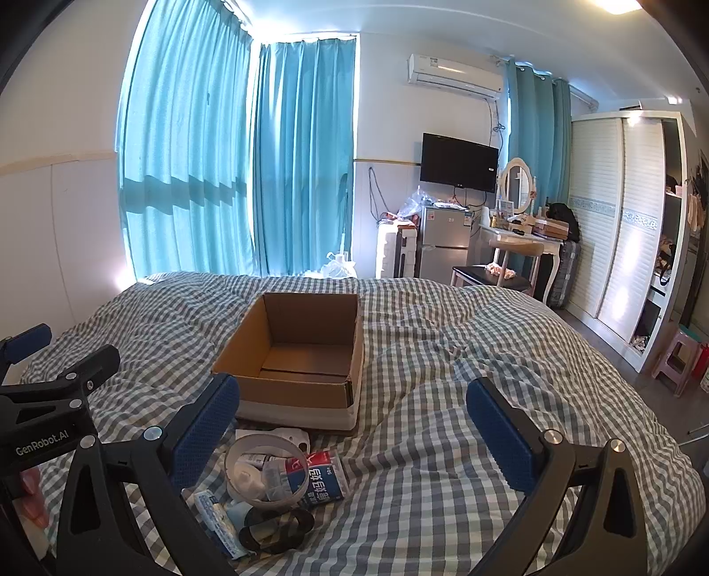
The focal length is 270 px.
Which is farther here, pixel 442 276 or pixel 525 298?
pixel 442 276

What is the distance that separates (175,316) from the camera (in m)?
0.520

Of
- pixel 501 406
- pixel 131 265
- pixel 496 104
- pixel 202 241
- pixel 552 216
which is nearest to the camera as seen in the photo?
pixel 501 406

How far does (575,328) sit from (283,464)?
266.5cm

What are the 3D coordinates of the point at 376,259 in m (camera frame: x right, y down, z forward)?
(0.196, -0.343, 2.409)

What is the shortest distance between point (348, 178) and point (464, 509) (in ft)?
8.146

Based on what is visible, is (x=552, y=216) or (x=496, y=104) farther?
(x=552, y=216)

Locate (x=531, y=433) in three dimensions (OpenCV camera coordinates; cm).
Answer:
(5.5, 4.2, 6.4)

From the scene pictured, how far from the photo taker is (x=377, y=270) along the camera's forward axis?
92.60 inches

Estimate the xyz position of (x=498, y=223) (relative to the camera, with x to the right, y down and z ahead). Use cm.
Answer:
(126.2, -65.2, 209.4)

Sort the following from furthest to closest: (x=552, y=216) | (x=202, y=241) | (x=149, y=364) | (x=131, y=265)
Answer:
(x=552, y=216) > (x=202, y=241) > (x=131, y=265) > (x=149, y=364)

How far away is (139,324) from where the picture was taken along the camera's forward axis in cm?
46.3

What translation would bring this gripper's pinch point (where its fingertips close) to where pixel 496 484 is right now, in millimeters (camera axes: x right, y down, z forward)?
(128, 132, 51)

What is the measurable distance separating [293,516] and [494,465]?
0.692ft

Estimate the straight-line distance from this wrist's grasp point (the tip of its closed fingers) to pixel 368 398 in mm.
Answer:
306

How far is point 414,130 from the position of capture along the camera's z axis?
2025mm

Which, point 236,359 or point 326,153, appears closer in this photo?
point 236,359

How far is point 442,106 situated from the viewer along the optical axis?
1.913 metres

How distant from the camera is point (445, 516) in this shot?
16.1cm

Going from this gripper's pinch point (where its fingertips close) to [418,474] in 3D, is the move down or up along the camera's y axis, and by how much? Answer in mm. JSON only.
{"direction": "down", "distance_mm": 147}

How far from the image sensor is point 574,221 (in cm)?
197.1

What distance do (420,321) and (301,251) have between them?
212.5 centimetres

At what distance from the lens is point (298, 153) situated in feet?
7.147

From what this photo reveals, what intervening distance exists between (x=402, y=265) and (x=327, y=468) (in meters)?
1.913

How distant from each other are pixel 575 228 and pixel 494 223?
3.146ft

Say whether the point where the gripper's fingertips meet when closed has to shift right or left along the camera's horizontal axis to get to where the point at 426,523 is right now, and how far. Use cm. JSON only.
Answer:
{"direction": "right", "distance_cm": 5.7}

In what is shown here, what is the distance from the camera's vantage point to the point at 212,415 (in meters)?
0.079
